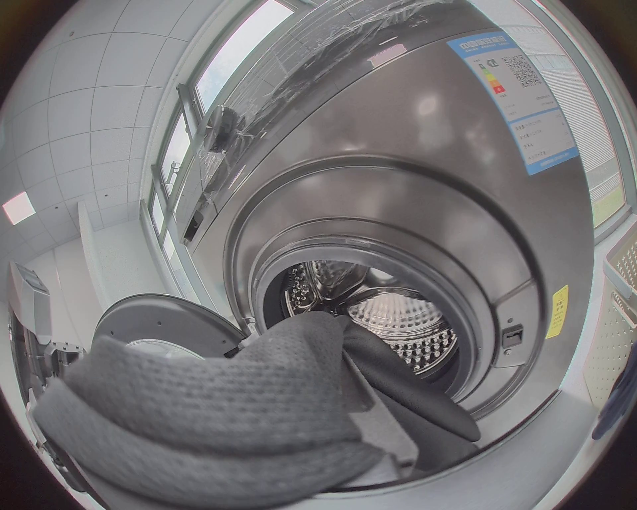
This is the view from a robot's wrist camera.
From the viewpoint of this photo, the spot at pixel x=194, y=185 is 9.2 inches away.
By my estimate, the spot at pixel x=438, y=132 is 3.3 inches from the camera.
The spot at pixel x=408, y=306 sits 17.3 inches from the camera.
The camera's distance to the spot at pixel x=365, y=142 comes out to 4.4 inches.
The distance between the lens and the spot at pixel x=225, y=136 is 6.3 inches.
